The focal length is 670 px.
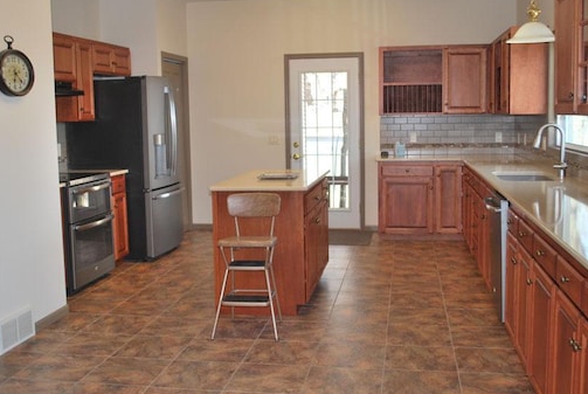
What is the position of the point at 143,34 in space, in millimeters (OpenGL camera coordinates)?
(-1635, 1762, -7179)

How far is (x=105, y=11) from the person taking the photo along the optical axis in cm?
725

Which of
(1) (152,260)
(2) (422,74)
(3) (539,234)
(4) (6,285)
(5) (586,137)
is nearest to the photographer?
(3) (539,234)

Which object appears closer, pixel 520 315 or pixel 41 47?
pixel 520 315

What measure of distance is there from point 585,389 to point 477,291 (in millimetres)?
3036

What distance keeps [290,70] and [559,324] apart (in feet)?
19.0

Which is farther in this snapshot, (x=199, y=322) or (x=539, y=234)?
(x=199, y=322)

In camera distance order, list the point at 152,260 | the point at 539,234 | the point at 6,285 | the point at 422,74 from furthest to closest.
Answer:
the point at 422,74 → the point at 152,260 → the point at 6,285 → the point at 539,234

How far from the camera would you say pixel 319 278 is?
5.58 meters

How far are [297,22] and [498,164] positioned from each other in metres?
2.97

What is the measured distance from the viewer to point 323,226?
222 inches

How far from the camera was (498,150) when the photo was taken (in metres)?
7.69

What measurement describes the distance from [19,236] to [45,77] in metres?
1.11

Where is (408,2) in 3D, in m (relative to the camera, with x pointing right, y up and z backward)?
(1.33, 2.25, -7.67)

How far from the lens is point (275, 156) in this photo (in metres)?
8.12

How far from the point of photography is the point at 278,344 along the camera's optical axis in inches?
164

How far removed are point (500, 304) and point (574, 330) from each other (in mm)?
1955

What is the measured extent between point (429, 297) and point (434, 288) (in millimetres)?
291

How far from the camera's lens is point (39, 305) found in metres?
4.51

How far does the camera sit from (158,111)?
6544 mm

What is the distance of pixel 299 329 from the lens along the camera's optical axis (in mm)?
4461

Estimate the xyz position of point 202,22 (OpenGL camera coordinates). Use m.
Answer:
(-1.11, 2.11, -8.03)
